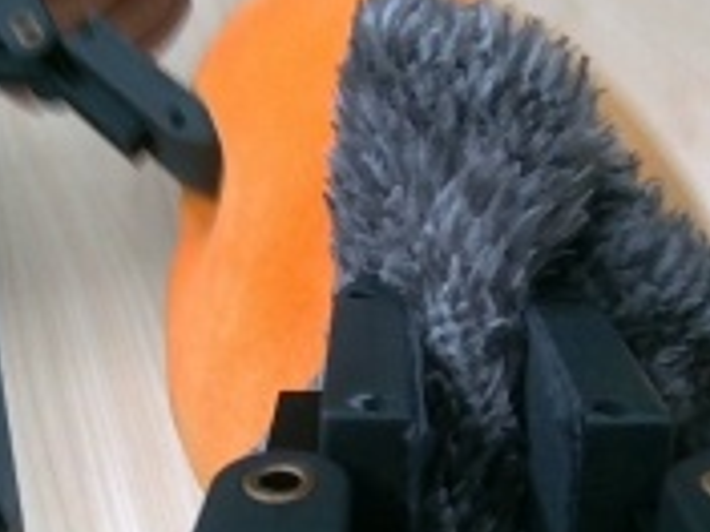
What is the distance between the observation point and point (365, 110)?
9.7 cm

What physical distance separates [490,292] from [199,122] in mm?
86

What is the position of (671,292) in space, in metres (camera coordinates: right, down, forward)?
(0.035, 0.003, 0.095)

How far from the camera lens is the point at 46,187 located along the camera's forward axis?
0.39 meters

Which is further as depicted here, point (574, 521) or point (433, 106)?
point (433, 106)

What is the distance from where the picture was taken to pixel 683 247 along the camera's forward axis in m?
0.10

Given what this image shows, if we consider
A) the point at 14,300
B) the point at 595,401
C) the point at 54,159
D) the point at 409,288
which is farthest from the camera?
the point at 54,159

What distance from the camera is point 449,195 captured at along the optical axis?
3.63 inches

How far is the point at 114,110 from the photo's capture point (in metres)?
0.17

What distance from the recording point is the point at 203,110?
0.16 metres

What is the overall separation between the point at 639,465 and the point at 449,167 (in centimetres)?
3.7

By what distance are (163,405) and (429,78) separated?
0.681 ft

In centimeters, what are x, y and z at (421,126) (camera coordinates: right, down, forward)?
(0.7, -1.5, 9.4)

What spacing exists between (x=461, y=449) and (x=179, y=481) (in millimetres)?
185

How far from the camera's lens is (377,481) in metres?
0.07

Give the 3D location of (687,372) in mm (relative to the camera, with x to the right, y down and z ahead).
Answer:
(37, 12, 96)

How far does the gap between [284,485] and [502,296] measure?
33mm

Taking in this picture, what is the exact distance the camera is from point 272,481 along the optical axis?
68mm

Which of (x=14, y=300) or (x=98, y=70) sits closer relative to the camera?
(x=98, y=70)

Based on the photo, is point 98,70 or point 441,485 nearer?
point 441,485

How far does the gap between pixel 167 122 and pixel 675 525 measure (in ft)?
0.40

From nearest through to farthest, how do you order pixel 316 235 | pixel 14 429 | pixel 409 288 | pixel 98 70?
pixel 409 288
pixel 316 235
pixel 98 70
pixel 14 429

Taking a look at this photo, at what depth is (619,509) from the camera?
7.1cm
